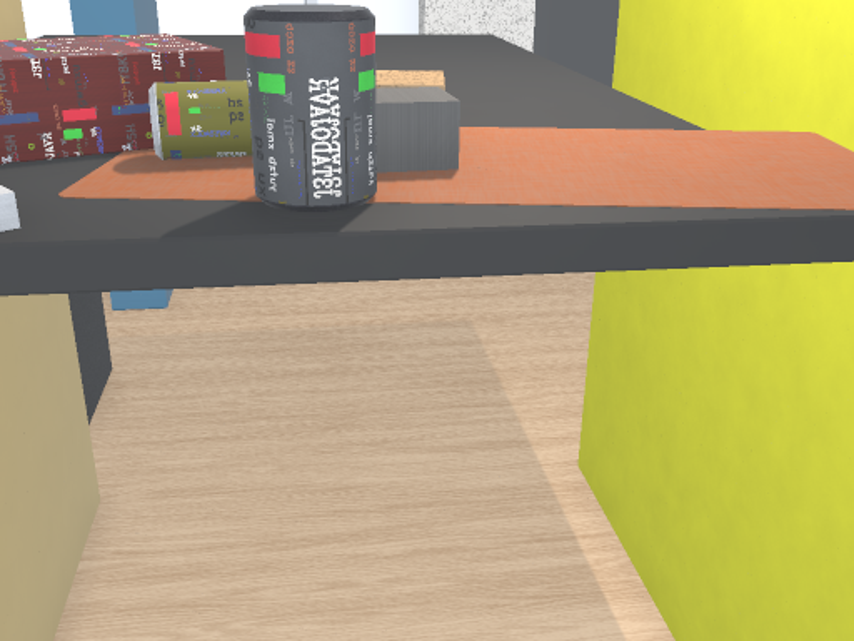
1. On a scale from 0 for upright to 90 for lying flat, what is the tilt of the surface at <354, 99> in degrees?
0°
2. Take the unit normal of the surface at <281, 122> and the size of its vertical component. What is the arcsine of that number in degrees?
0°
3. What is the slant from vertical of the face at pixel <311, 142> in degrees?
0°
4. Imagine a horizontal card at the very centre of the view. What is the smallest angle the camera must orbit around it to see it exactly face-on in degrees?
67°
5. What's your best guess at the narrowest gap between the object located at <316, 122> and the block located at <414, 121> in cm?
3.1 centimeters
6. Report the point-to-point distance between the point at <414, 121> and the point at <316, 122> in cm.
12.1 centimeters
